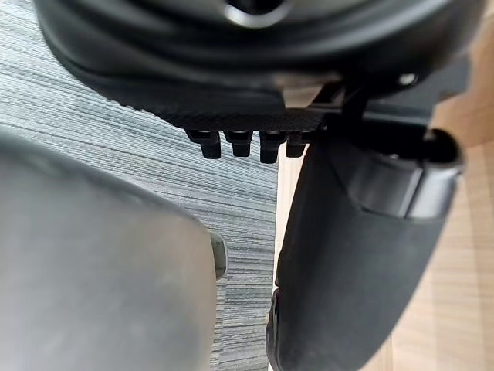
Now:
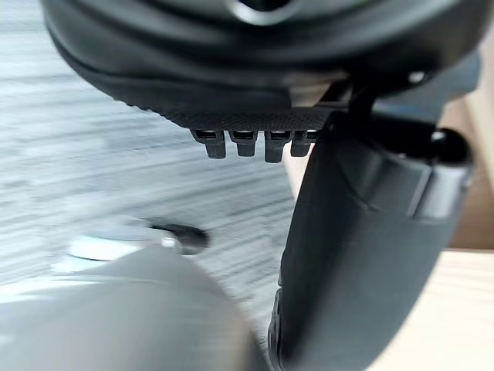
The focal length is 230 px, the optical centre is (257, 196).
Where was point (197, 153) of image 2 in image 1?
[184, 161]
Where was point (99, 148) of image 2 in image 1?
[67, 107]
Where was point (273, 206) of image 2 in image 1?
[248, 256]
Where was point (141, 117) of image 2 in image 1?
hidden
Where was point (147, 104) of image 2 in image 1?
on the gripper
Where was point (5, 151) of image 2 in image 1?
out of view
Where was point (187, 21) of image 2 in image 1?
on the gripper
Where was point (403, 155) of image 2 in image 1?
on the gripper
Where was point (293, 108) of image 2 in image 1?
on the gripper
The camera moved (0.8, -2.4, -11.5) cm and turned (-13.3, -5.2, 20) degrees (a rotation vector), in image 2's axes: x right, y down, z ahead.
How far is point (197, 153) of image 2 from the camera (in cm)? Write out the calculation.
Same point in image 1: (184, 161)
Lens distortion: small
Corrected for the turn = (184, 161) rotated by (13.3, 5.2, -20) degrees = (186, 131)
Shift in y = 131 − 153 = -22 px
Pixels from centre = 131 − 196 = -65 px
Depth = (focal length × move down − pixels from centre × move ahead) / shift = (230 × (-2.4) − (-65) × (-11.5)) / (-22) = (-552 − 747.5) / (-22) = -1299.5 / (-22) = 59.1 cm
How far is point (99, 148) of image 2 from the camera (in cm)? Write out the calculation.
Same point in image 1: (67, 107)
Lens distortion: small
Corrected for the turn = (67, 107) rotated by (13.3, 5.2, -20) degrees = (58, 121)
Shift in x = 58 − 99 = -41 px
Pixels from centre = 58 − 257 = -199 px
Depth = (focal length × move right − pixels from centre × move ahead) / shift = (230 × 0.8 − (-199) × (-11.5)) / (-41) = (184 − 2288.5) / (-41) = -2104.5 / (-41) = 51.3 cm
